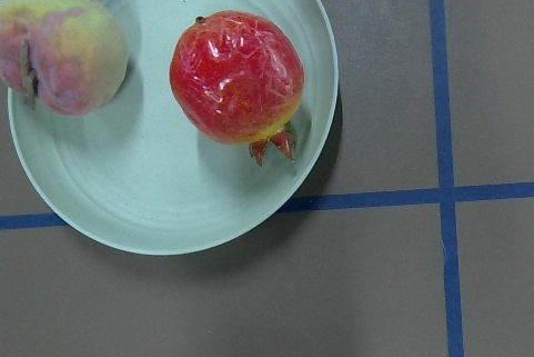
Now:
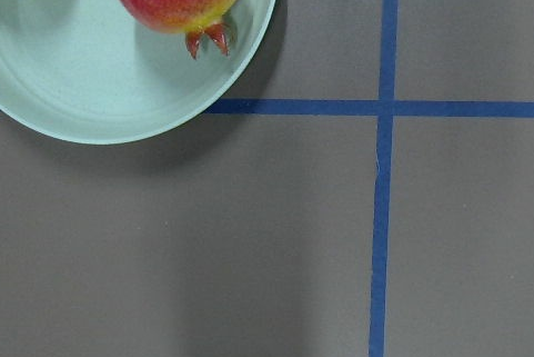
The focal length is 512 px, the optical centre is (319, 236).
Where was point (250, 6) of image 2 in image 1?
[307, 110]
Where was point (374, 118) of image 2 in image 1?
[436, 206]
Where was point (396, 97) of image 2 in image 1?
[457, 183]
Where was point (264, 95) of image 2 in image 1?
[326, 191]
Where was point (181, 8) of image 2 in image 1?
[251, 123]
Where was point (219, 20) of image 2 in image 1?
[282, 128]
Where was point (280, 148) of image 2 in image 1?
[345, 242]
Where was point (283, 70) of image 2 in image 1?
[343, 167]
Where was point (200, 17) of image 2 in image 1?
[268, 129]
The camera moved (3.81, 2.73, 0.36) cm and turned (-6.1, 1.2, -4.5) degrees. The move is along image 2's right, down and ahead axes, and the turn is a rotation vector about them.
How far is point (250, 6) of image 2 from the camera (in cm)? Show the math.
Match in image 1: (307, 110)
Lens distortion: small
Corrected for the turn = (307, 110) rotated by (6.1, -1.2, 4.5) degrees = (308, 49)
Disparity in x = 308 - 250 = 58 px
Pixels from centre = 308 - 319 = -11 px
Depth = (focal length · move right - pixels from centre · move ahead) / disparity = (512 · 3.81 - (-11) · 0.36) / 58 = (1950.72 - (-3.96)) / 58 = 1954.68 / 58 = 33.7 cm
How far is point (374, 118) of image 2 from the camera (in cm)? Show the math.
Match in image 1: (436, 206)
Lens distortion: small
Corrected for the turn = (436, 206) rotated by (6.1, -1.2, 4.5) degrees = (430, 160)
Disparity in x = 430 - 374 = 56 px
Pixels from centre = 430 - 319 = 111 px
Depth = (focal length · move right - pixels from centre · move ahead) / disparity = (512 · 3.81 - 111 · 0.36) / 56 = (1950.72 - 39.96) / 56 = 1910.76 / 56 = 34.1 cm
